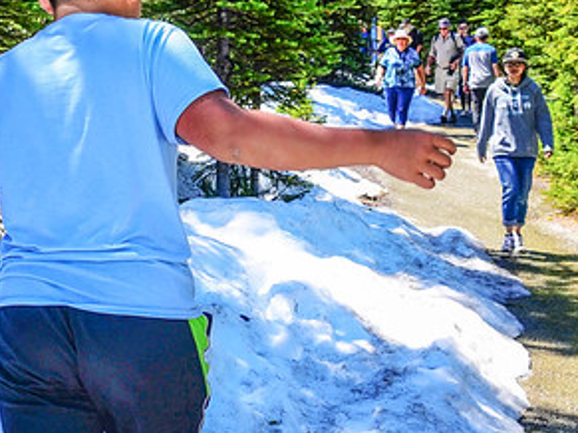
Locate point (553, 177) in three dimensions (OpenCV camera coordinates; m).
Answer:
(4.09, -0.56, 16.38)

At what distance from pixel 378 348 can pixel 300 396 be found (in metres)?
1.35

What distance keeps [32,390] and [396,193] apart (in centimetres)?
1507

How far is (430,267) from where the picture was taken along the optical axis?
1093cm

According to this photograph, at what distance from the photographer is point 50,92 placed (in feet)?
9.35

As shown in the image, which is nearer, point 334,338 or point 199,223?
point 334,338

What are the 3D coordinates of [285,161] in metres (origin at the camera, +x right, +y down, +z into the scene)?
(-0.02, -0.14, 2.71)

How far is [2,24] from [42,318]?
387 inches

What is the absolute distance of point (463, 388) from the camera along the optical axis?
690 centimetres

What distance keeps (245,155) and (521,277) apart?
8983 mm

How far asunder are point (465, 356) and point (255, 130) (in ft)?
17.3

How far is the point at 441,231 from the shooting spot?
43.2 feet

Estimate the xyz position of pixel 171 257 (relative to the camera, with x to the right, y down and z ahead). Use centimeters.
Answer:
(-36, 12, 295)

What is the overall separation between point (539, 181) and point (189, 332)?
56.8 feet

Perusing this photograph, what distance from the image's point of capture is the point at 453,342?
25.5 ft

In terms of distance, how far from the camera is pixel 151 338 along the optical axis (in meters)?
2.82

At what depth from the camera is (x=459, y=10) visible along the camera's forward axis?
1510 inches

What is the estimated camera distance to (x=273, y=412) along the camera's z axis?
20.3ft

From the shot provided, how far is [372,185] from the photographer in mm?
17995
